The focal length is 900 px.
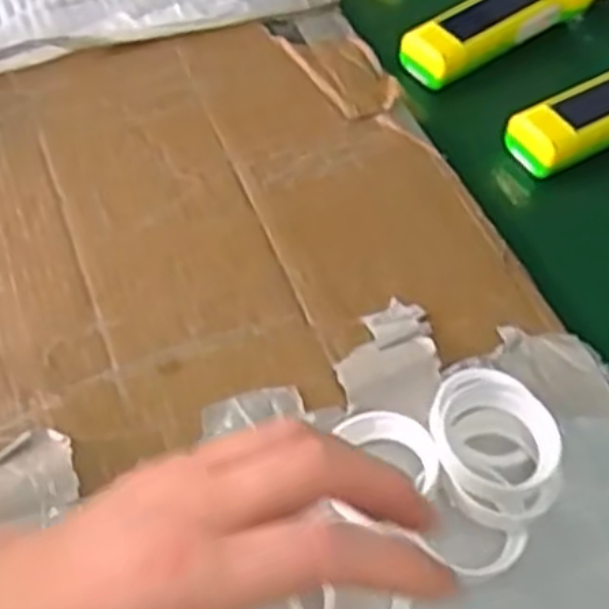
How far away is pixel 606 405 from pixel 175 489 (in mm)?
260

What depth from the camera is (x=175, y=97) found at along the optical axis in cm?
56.8

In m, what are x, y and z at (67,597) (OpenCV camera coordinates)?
(-0.073, 0.090, 0.282)

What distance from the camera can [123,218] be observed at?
1.674 feet

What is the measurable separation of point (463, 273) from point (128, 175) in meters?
0.204

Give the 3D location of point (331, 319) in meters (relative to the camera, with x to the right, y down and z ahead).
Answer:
(0.014, 0.007, 0.484)

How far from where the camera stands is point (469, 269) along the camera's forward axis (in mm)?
516

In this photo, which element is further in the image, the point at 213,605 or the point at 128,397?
the point at 128,397

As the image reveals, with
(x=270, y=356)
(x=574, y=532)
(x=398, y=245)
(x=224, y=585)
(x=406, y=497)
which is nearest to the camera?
(x=224, y=585)

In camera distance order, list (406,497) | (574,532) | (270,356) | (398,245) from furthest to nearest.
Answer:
(398,245), (270,356), (574,532), (406,497)

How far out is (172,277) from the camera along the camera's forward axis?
490mm

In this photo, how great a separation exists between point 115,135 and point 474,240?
226 millimetres

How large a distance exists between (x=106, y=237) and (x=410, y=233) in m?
0.176

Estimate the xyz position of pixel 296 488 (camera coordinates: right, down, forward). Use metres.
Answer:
(-0.003, 0.057, 0.286)

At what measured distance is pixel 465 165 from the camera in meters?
0.618

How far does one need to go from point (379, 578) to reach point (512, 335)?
0.242m

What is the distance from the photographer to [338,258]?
51.0cm

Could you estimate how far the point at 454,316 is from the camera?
49.7 cm

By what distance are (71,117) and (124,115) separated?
0.033m

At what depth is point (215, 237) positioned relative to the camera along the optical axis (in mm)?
511

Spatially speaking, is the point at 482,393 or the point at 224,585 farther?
the point at 482,393

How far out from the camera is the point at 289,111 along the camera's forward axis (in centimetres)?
57.0

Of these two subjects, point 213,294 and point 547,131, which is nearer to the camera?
point 213,294
